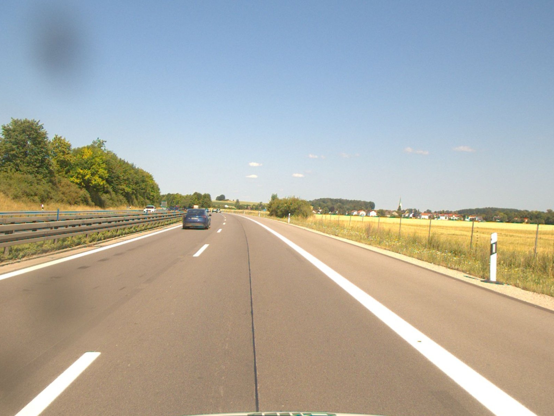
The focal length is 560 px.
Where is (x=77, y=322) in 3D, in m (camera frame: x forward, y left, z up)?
(7.43, 2.68, -1.46)

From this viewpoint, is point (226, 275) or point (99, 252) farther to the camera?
point (99, 252)

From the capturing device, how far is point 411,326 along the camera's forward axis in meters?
7.39

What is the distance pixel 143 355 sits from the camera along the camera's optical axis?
5.75 metres

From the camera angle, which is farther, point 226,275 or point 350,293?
point 226,275

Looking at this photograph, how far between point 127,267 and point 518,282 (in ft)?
30.7

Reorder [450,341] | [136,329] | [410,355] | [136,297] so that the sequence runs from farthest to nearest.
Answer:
1. [136,297]
2. [136,329]
3. [450,341]
4. [410,355]

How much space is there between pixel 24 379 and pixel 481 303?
713 centimetres

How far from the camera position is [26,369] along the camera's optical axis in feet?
17.1

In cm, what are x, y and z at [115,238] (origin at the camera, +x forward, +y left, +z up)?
(2677, 780, -140)

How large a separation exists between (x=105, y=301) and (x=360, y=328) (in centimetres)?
426

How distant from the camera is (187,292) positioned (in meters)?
10.1

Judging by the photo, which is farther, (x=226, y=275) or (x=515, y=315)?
(x=226, y=275)

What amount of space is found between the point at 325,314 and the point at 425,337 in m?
1.72

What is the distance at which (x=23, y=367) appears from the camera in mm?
5259

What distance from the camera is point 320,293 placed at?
1020 cm

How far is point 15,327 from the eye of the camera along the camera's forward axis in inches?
278

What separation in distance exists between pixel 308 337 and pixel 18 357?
318 centimetres

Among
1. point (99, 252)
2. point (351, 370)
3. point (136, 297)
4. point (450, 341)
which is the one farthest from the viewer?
point (99, 252)

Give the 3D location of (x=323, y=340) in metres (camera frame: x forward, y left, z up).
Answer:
(6.55, -0.54, -1.47)

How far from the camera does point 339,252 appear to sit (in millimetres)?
19675

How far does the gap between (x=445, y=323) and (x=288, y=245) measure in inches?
607

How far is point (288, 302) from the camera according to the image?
904cm
